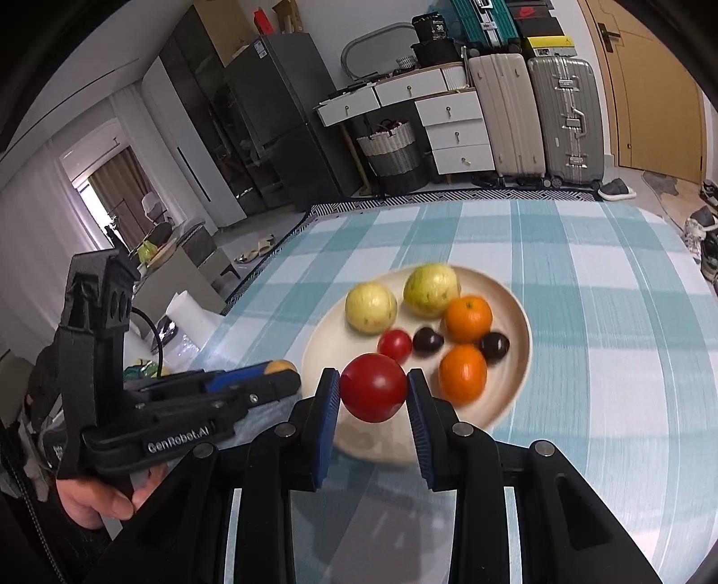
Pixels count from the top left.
Prompt: In a depth image where larger numbers mean farther from the camera, which would have the larger value, the red tomato-like fruit at (372, 384) or the paper roll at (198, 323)?
Response: the paper roll

Prompt: From which side should air be blown at the paper roll to move it away from the photo's middle, right or left?
Response: right

Prompt: Which half of the photo could be discarded by mistake without losing the paper roll, right or left?
Response: right

